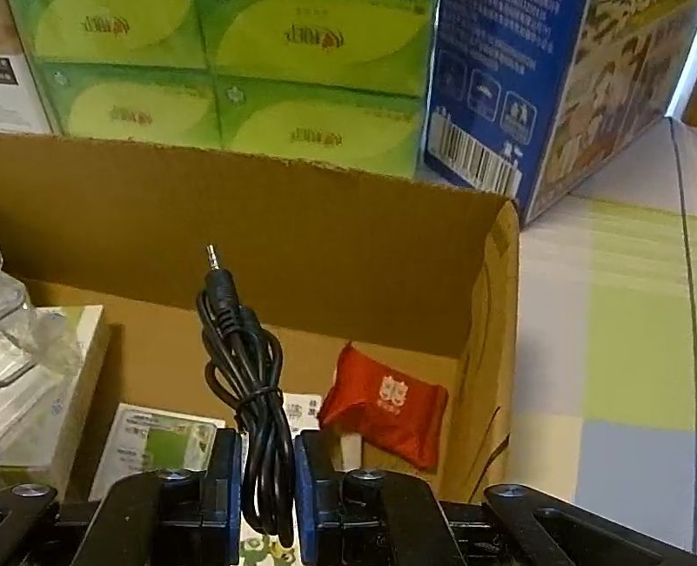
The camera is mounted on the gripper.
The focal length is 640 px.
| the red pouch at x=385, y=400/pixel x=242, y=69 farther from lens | Pixel x=242, y=69. |
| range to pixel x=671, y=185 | 0.46 m. |
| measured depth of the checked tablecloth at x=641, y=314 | 0.39 m. |
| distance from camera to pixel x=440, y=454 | 0.32 m. |
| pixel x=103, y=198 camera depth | 0.30 m. |
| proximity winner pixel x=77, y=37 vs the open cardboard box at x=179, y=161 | The open cardboard box at x=179, y=161. |
